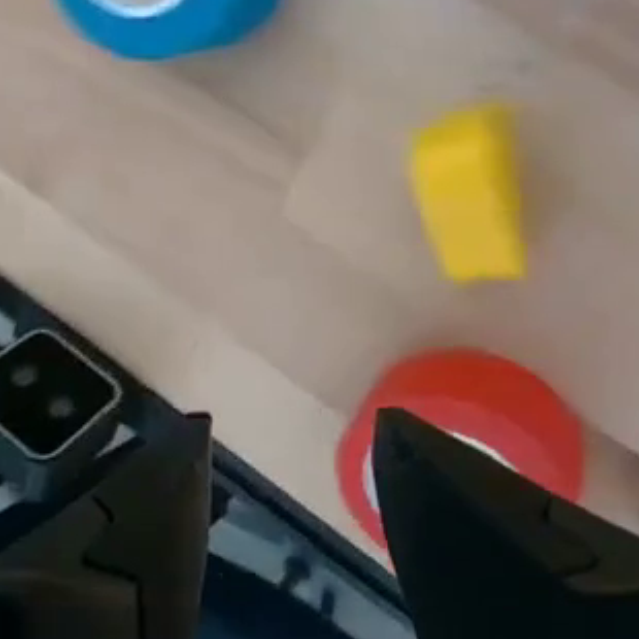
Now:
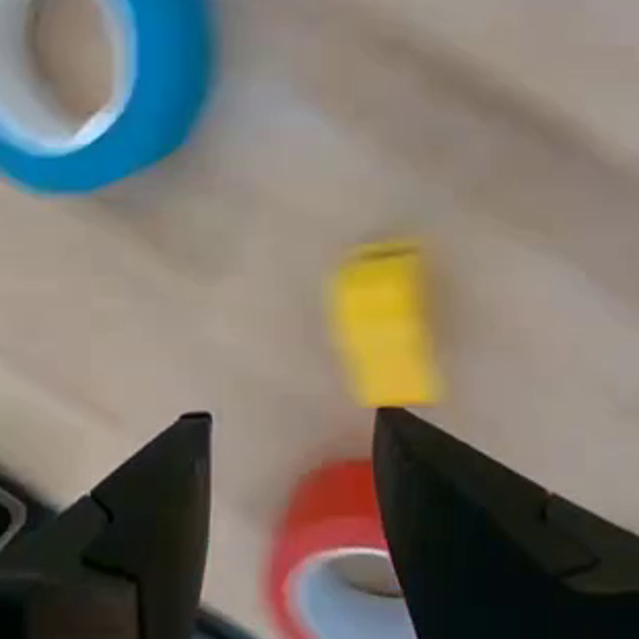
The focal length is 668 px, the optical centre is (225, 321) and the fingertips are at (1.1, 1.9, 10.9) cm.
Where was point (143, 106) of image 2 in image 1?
out of view
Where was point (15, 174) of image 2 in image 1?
[99, 38]
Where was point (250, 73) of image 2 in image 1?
out of view
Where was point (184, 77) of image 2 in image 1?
out of view
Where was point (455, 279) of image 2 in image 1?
[553, 142]
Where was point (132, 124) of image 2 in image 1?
out of view
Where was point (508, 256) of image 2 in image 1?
[612, 116]
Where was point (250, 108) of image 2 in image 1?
out of view
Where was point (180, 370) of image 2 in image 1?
[269, 254]
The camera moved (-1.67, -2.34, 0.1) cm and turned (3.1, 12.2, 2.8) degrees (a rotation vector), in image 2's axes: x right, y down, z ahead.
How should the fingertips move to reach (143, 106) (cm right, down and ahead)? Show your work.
In image 1: out of view, so can't triangulate
Depth by eye: about 14.0 cm
Right of the camera = (x - centre x) * depth / focal length = (143 - 225) * 14.0 / 668 = -1.7 cm
Down from the camera = (y - centre y) * depth / focal length = (106 - 321) * 14.0 / 668 = -4.5 cm
Offset = (right, down, depth) - fingertips = (-1.7, -4.5, 14.0) - (1.1, 1.9, 10.9) = (-2.8, -6.4, 3.1) cm
Between the fingers? no
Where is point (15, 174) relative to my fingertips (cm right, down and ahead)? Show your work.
In image 1: (99, 38)
Lens distortion: small
With the camera's turn undone = (99, 38) rotated by (-3.1, -12.2, -2.8) degrees = (-66, 73)
Shift in y = 73 - 174 = -101 px
Pixels from centre = 73 - 321 = -248 px
Depth = (focal length * move down - pixels from centre * move ahead) / shift = (668 * (-2.34) - (-248) * 0.1) / (-101) = (-1563.12 - (-24.8)) / (-101) = -1538.32 / (-101) = 15.2 cm
Right of the camera = (x - centre x) * depth / focal length = (15 - 225) * 15.2 / 668 = -4.8 cm
Down from the camera = (y - centre y) * depth / focal length = (174 - 321) * 15.2 / 668 = -3.3 cm
Offset = (right, down, depth) - fingertips = (-4.8, -3.3, 15.2) - (1.1, 1.9, 10.9) = (-5.9, -5.2, 4.3) cm
Between the fingers? no
